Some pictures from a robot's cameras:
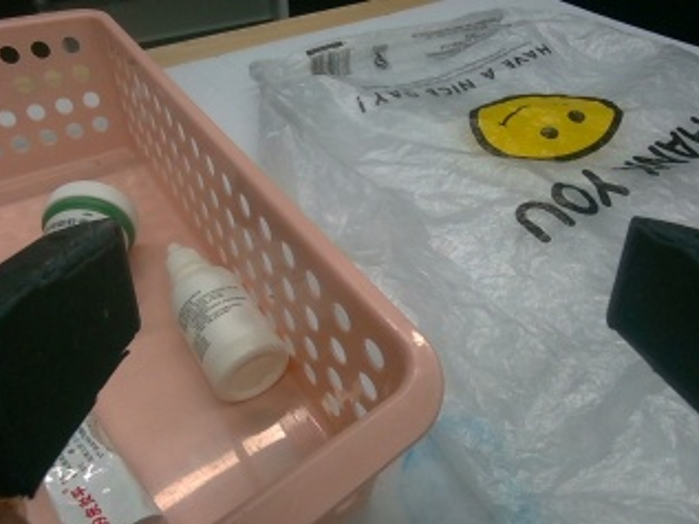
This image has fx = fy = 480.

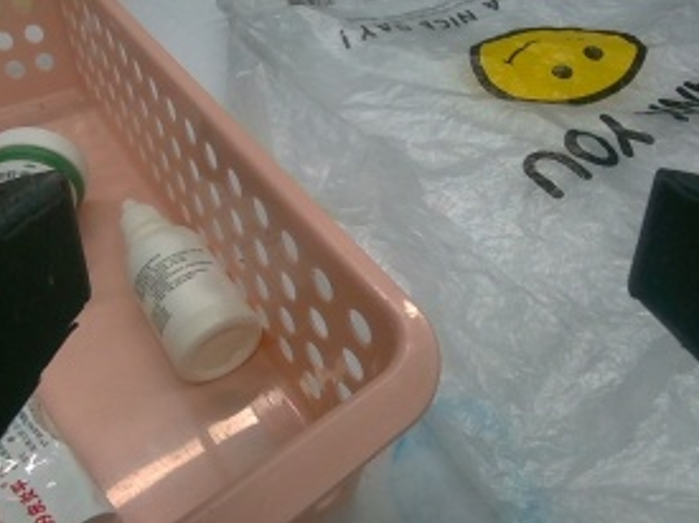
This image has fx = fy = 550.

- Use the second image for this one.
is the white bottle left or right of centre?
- Left
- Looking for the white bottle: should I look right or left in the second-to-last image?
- Left
